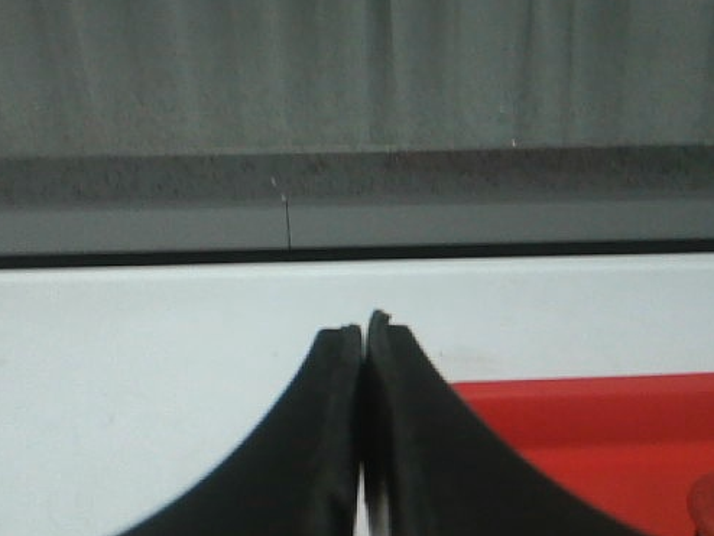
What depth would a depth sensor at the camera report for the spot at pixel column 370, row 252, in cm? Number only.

59

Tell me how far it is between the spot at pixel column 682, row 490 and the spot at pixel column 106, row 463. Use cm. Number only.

30

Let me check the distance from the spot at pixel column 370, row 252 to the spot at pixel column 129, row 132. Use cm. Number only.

22

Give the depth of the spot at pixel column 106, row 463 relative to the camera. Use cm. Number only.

40

